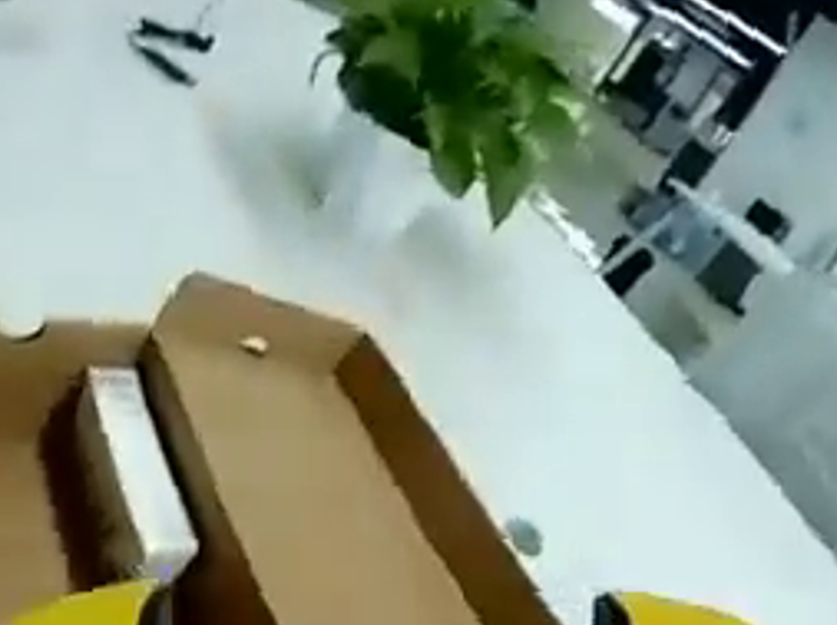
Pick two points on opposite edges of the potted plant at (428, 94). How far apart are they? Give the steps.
Actual size: about 25.4 cm
Opposite edges: (345, 102), (572, 81)
Apparent size = sqrt((572 - 345)^2 + (102 - 81)^2) = 228 px
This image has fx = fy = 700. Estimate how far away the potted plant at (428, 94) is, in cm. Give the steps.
Distance from the camera = focal length * actual size / apparent size = 700 * 25.4 / 228 = 78.0 cm
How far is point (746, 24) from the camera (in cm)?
458.1
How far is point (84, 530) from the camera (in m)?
0.345
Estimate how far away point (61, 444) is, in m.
0.382
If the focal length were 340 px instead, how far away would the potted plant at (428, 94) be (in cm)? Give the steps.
Distance from the camera = focal length * actual size / apparent size = 340 * 25.4 / 228 = 37.9 cm
